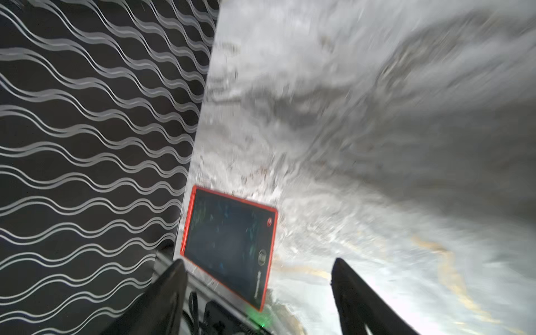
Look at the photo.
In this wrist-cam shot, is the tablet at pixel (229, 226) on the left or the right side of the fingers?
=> Left, as far as I can tell.
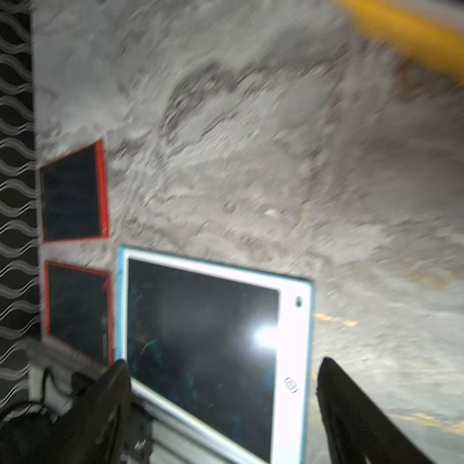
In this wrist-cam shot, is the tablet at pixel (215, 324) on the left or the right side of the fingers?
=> Left, as far as I can tell.
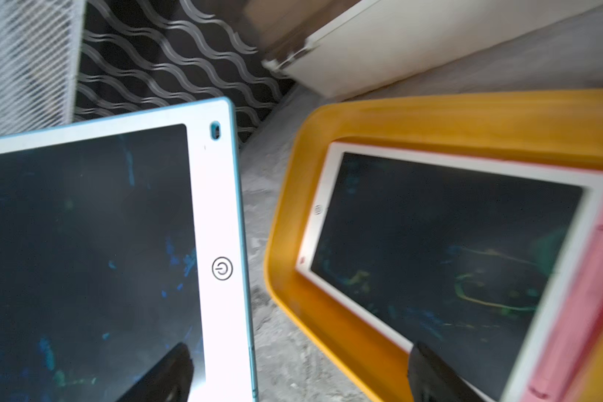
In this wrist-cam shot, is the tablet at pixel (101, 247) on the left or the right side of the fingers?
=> Left, as far as I can tell.
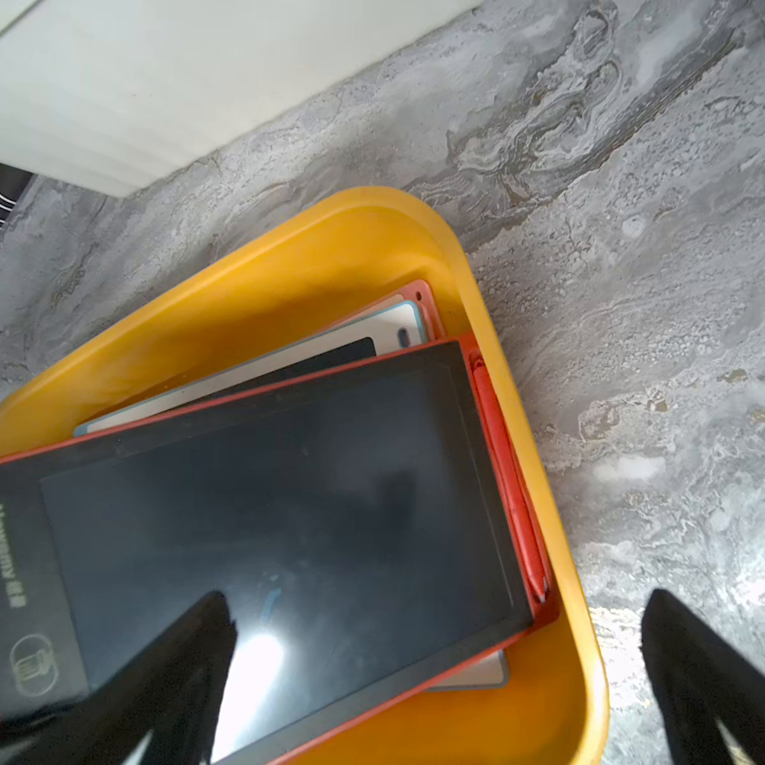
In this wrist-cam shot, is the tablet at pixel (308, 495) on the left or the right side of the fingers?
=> Left, as far as I can tell.
